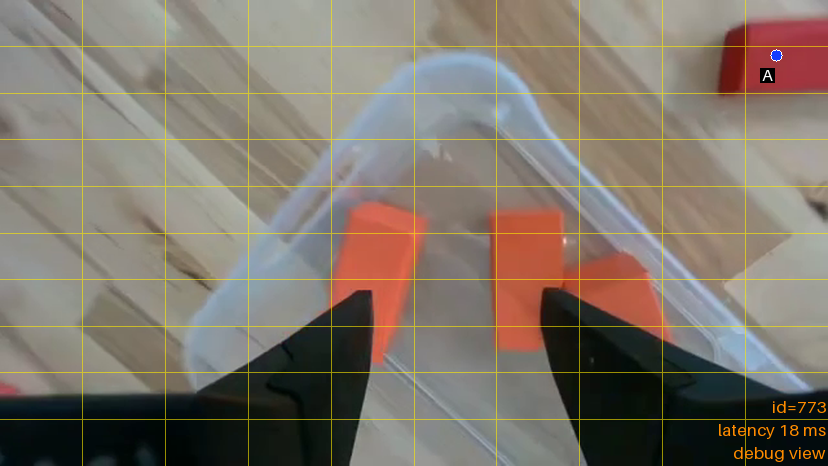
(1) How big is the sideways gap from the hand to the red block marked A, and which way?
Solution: Maybe 11.7 centimetres right.
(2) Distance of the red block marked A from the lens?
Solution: Roughly 15.0 centimetres.
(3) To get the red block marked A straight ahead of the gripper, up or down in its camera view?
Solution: Go up.
